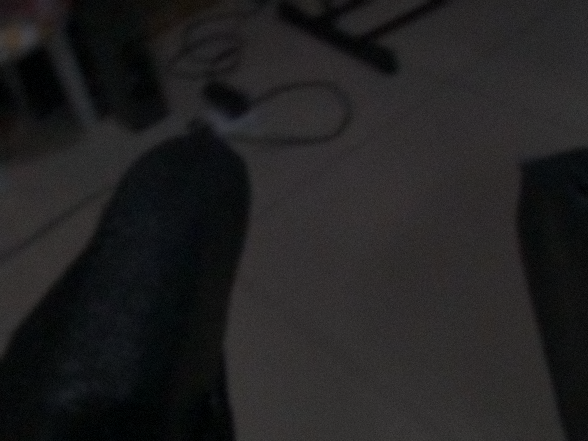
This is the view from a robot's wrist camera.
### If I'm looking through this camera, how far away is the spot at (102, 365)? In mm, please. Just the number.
62

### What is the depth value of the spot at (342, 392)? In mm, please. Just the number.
984

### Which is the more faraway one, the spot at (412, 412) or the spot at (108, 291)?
spot at (412, 412)

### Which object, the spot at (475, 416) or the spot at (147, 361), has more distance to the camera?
spot at (475, 416)

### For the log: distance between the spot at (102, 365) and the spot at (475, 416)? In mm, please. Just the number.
923

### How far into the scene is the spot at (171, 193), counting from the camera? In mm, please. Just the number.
75

